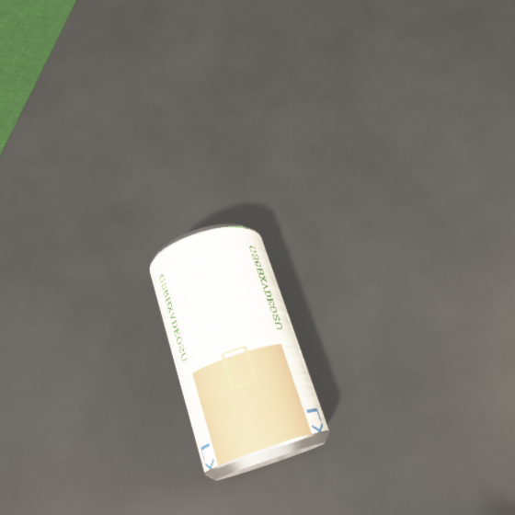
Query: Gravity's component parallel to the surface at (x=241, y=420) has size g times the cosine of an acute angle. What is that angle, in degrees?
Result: 78
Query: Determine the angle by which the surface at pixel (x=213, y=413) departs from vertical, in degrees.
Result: 55
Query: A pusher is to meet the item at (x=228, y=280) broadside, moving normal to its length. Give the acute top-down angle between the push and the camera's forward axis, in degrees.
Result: 72
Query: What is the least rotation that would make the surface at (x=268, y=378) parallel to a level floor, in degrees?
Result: 18
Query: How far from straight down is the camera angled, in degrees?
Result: 21
